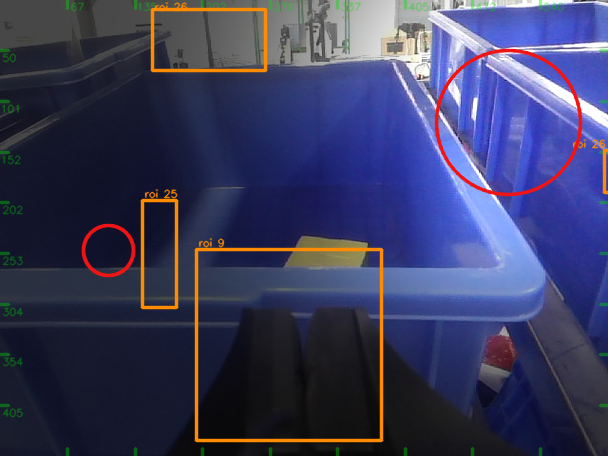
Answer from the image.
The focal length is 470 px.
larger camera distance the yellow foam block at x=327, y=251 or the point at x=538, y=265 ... The yellow foam block at x=327, y=251
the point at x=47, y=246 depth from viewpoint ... 40 centimeters
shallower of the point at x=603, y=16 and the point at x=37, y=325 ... The point at x=37, y=325
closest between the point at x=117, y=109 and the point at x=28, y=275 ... The point at x=28, y=275
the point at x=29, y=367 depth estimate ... 23 centimeters
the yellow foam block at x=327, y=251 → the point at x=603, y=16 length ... 85 centimeters
